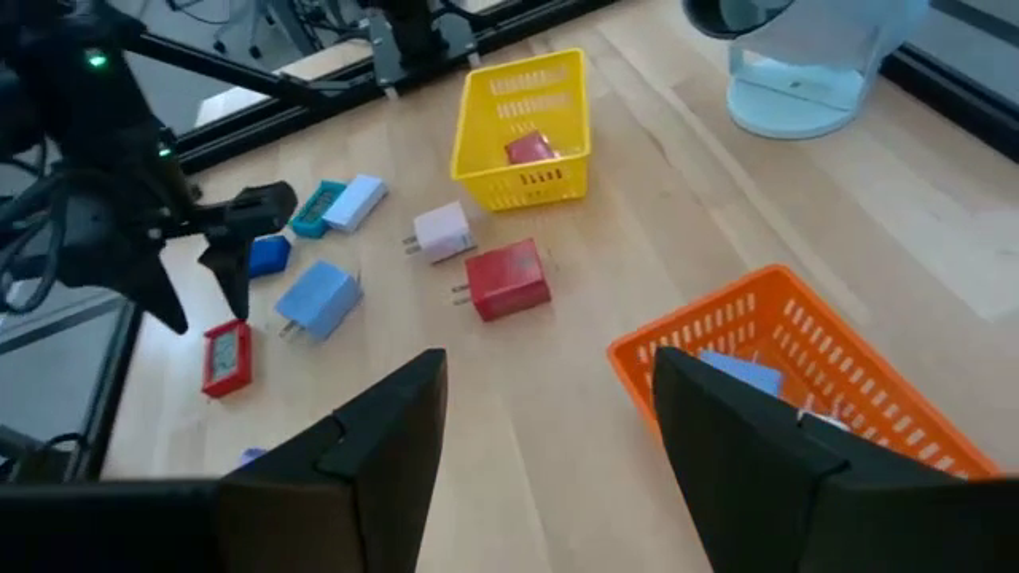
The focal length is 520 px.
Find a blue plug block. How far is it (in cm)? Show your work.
Location: (320, 300)
Endpoints: (298, 325), (343, 271)
Apparent size = sqrt((343 - 298)^2 + (325 - 271)^2) = 70 px
Real size ≈ 5.5 cm
Distance from the camera = focal length * real size / apparent size = 520 * 5.5 / 70 = 40.9 cm
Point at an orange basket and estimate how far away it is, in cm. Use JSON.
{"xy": [766, 323], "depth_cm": 31.1}
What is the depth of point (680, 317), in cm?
28.5
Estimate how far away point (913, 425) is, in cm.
23.7
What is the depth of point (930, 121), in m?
0.386
